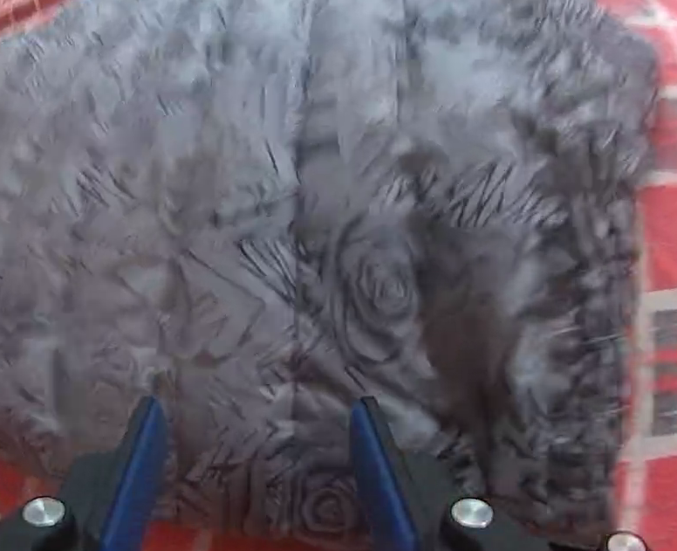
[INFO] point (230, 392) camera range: 137 millimeters
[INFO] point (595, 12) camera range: 181 millimeters
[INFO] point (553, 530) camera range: 123 millimeters
